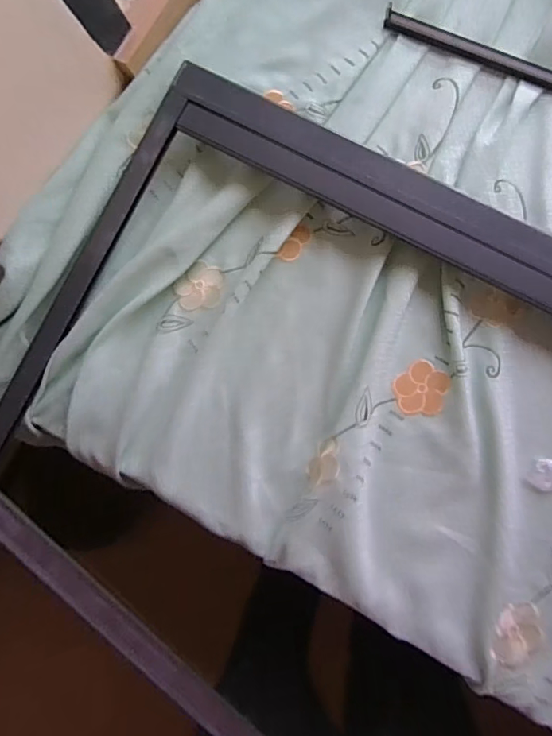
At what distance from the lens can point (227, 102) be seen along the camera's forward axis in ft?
1.63

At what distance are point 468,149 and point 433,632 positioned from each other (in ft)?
1.75

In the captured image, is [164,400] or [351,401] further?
[164,400]

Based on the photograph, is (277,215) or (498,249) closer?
(498,249)

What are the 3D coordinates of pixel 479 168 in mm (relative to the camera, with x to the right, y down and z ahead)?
(239, -234, 503)

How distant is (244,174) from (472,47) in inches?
12.92

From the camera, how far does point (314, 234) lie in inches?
21.39

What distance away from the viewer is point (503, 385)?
501 millimetres

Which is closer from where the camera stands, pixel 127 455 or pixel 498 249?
pixel 498 249

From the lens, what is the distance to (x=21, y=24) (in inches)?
15.96

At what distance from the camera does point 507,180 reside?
0.50 m

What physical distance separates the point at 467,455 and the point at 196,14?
23.95 inches

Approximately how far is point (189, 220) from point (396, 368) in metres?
0.29

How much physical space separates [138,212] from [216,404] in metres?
0.24

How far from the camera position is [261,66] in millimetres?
542

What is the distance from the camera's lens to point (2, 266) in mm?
533

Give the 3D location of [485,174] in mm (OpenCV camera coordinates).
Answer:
(246, -227, 503)

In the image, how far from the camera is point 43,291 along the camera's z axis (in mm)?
551

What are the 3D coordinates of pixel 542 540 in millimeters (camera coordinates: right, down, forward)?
(285, 180, 505)

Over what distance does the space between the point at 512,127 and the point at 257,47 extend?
32.9 centimetres

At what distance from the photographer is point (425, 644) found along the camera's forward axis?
1.724 ft
